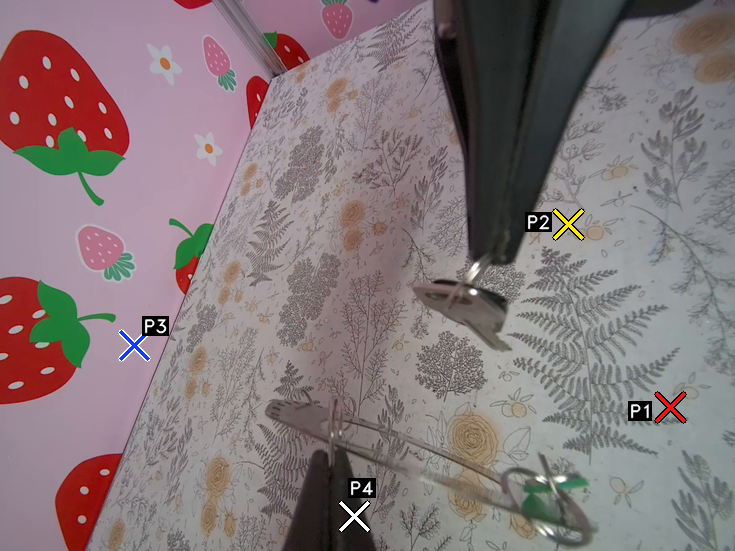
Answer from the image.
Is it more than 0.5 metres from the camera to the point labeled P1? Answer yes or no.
no

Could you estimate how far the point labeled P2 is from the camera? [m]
0.304 metres

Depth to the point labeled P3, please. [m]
0.509 metres

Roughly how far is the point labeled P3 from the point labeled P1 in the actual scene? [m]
0.687 metres

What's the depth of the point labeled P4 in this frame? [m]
0.065 metres

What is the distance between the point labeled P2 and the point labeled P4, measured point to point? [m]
0.313 metres

